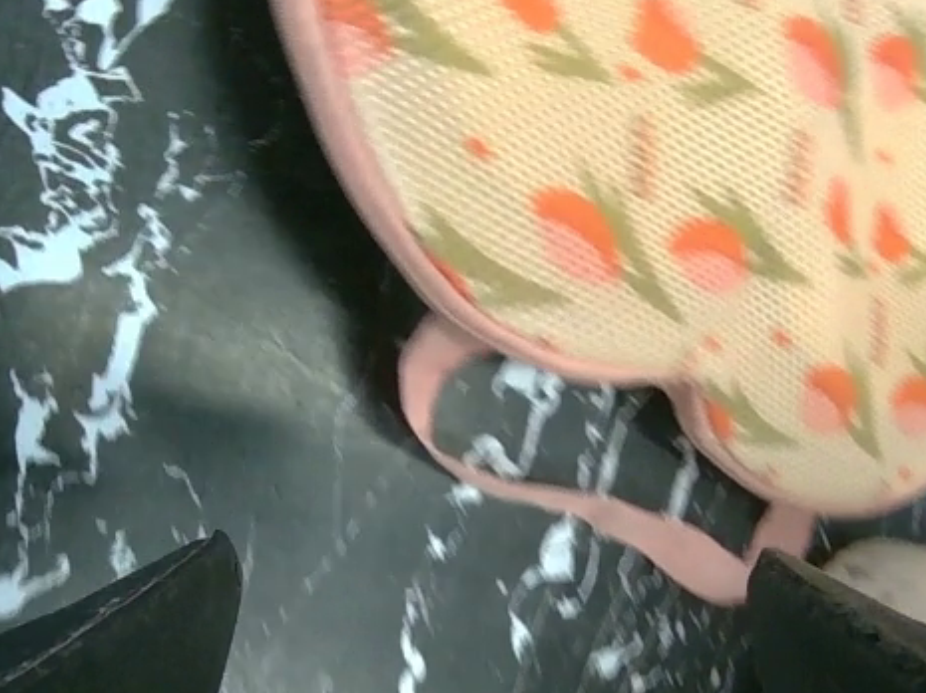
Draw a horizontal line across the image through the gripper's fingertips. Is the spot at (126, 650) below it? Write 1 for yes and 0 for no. 1
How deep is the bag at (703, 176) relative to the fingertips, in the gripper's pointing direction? About 12.9 centimetres
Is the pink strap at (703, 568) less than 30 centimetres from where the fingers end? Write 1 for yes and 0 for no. 1
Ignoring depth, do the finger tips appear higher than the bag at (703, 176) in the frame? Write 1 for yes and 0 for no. 0
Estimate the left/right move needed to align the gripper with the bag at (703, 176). 5.8 centimetres right
